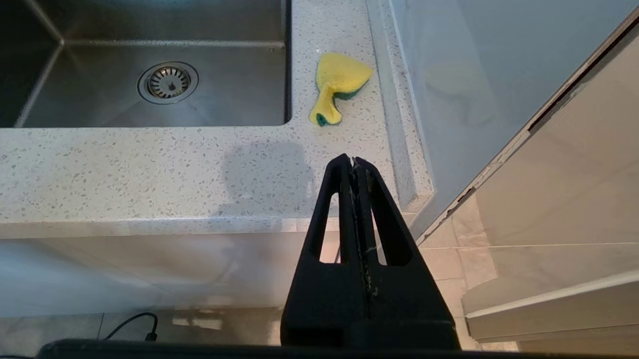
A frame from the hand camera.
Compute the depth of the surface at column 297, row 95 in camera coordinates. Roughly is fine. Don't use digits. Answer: Thirty-four centimetres
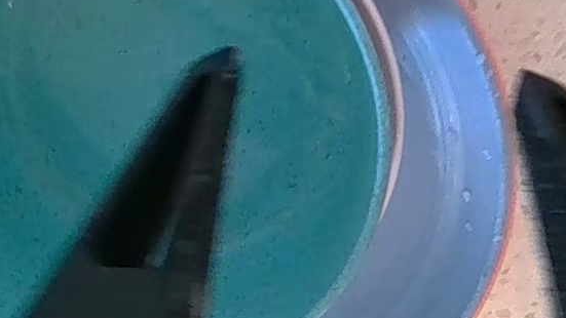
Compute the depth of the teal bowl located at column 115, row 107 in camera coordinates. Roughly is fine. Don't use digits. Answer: Twenty centimetres
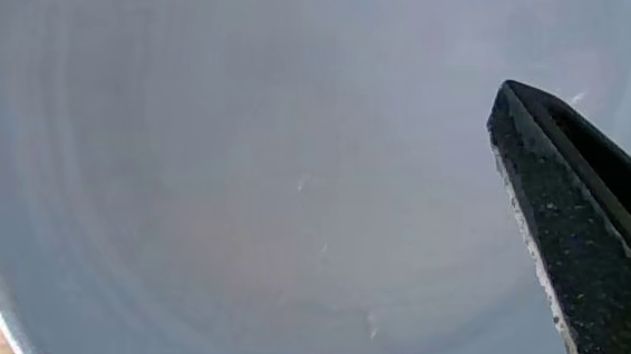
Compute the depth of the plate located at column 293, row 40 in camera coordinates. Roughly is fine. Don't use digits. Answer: Fourteen centimetres
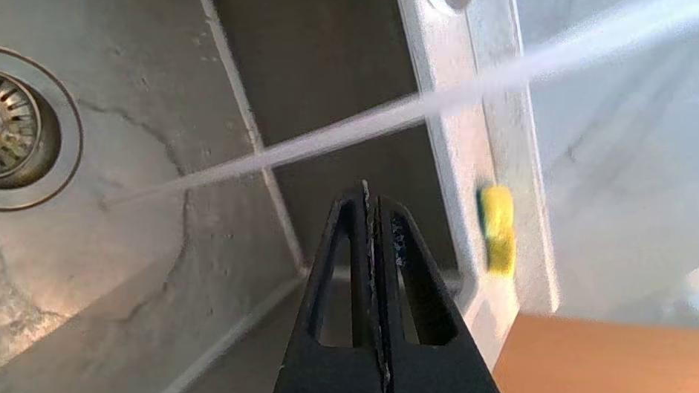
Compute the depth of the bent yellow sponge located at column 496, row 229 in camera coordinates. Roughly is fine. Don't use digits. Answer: Fifty-one centimetres
